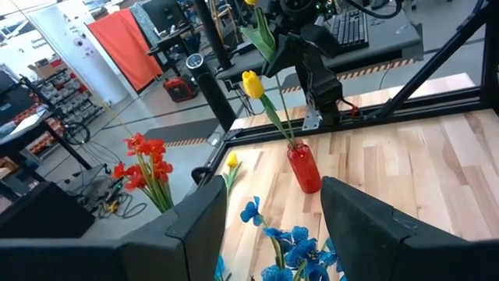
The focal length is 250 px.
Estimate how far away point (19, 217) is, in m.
2.010
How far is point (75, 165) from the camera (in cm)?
365.0
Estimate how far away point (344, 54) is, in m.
0.953
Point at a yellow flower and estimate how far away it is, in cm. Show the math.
Location: (252, 84)
Edges: (245, 71), (258, 97)
Apparent size = sqrt((258 - 245)**2 + (97 - 71)**2) = 29 px
Actual size ~ 4.8 cm
Distance = focal length * actual size / apparent size = 250 * 4.8 / 29 = 41.4 cm
